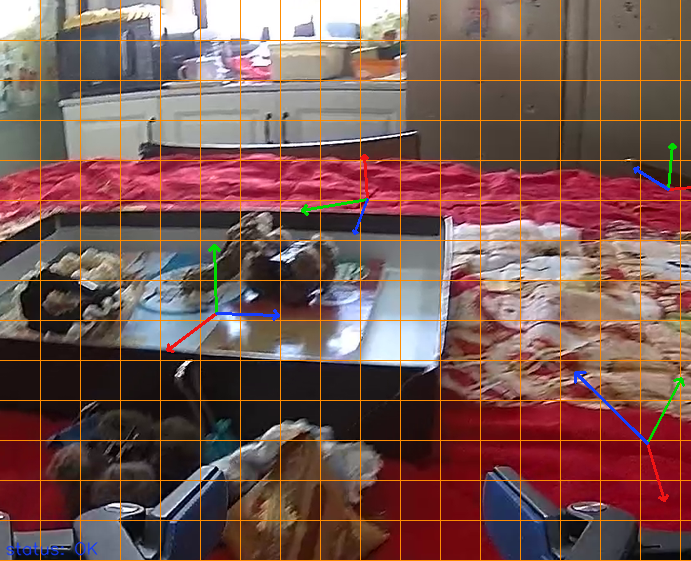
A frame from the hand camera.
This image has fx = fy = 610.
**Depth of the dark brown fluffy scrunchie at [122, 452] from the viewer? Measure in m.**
0.205

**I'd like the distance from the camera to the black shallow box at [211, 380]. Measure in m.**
0.238

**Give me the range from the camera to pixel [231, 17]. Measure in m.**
2.357

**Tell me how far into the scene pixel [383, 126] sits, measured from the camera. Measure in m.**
1.893

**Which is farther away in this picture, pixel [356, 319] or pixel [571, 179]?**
pixel [571, 179]

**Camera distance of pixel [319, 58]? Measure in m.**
2.017

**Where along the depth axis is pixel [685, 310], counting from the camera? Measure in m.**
0.357

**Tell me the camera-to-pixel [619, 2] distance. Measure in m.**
1.279

